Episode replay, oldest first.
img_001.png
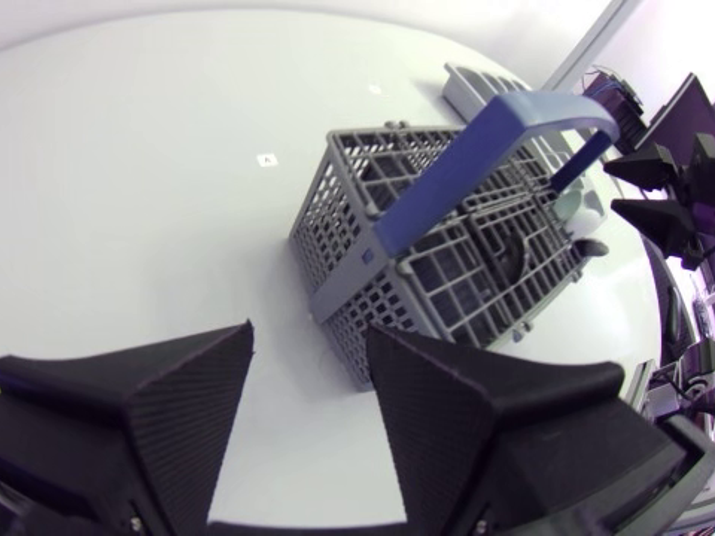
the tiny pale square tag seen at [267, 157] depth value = 308 mm
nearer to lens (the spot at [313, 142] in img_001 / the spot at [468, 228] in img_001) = The spot at [468, 228] in img_001
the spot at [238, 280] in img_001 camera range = 245 mm
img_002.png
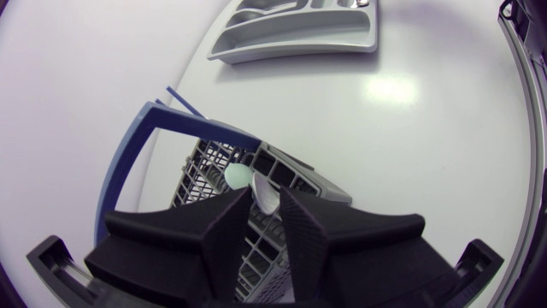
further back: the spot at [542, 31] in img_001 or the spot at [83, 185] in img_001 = The spot at [542, 31] in img_001
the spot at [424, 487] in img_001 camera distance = 68 mm
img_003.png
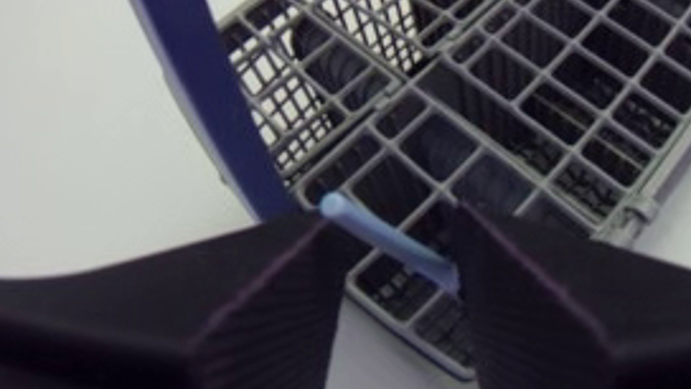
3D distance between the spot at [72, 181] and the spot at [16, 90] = 124 mm
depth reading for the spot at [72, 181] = 342 mm
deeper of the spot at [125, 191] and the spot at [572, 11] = The spot at [125, 191]
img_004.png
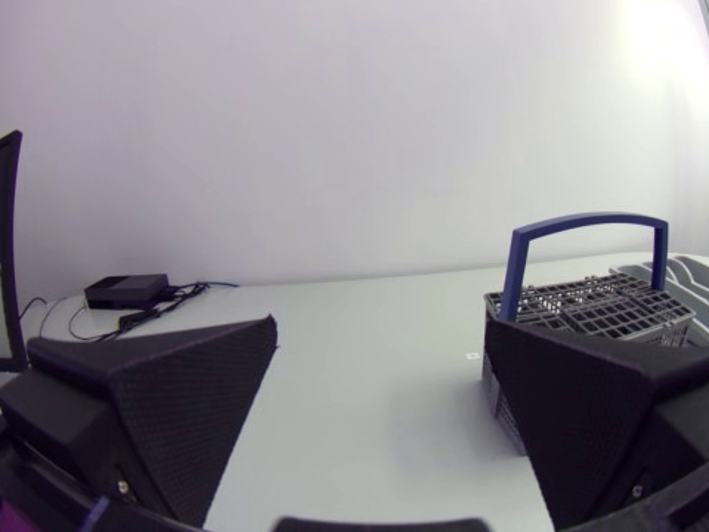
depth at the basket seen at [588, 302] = 292 mm
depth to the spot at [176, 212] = 784 mm
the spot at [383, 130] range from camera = 720 mm
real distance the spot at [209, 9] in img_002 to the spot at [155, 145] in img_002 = 571 mm
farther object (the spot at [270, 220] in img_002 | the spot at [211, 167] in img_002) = The spot at [211, 167] in img_002
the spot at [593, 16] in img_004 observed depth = 577 mm
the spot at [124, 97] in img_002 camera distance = 486 mm
